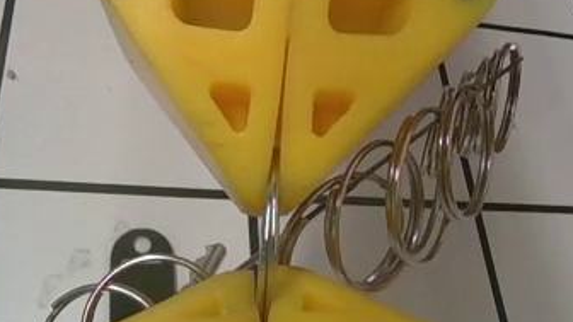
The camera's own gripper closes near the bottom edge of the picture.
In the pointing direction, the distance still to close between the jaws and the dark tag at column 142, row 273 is 109 millimeters.
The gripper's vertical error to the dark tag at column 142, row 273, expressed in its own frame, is 98 millimeters down.
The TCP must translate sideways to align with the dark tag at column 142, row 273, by 40 millimeters left.
